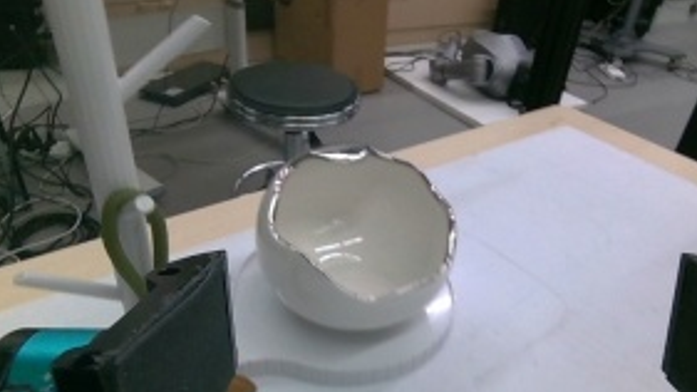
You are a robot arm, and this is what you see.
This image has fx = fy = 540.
Side to side, the width of the white egg-shaped bowl near [355, 246] is about 13.0 centimeters.
In this photo, of the white egg-shaped bowl near [355, 246] and the white branch stand near [93, 105], the more distant one is the white egg-shaped bowl.
The actual distance between the white egg-shaped bowl near [355, 246] and the white branch stand near [93, 105] is close to 21.6 centimeters.
